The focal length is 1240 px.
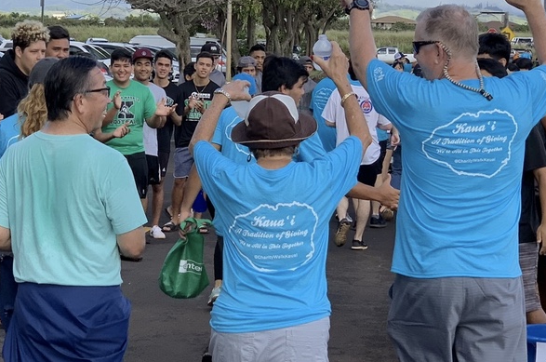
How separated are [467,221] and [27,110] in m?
1.98

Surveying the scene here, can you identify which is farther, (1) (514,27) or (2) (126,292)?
(1) (514,27)

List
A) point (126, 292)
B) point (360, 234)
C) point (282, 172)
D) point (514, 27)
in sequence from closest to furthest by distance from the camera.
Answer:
point (282, 172)
point (126, 292)
point (360, 234)
point (514, 27)

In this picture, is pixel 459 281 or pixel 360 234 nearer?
pixel 459 281

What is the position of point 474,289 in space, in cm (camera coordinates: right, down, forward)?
(81, 44, 506)

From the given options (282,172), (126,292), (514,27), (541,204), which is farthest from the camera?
(514,27)

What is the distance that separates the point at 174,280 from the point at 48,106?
0.98 m

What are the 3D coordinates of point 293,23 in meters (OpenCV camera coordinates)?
(0.96, -7.42, 58.58)

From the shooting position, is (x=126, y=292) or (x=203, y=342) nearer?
(x=203, y=342)

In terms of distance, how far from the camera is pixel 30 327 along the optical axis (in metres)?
4.98

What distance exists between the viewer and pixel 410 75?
5.24 meters

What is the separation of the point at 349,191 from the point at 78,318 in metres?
1.25

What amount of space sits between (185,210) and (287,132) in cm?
149

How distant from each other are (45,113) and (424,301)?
5.97 ft

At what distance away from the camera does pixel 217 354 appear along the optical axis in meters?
4.77

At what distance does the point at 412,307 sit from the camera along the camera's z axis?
17.0 feet

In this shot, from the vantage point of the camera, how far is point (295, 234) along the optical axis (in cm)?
469

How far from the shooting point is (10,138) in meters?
6.32

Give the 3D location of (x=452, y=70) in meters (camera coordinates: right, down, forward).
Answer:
(0.74, -0.46, 5.17)

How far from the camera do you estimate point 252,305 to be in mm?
4684

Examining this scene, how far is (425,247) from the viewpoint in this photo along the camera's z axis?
16.8ft

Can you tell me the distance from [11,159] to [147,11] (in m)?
40.8

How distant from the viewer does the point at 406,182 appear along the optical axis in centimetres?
529
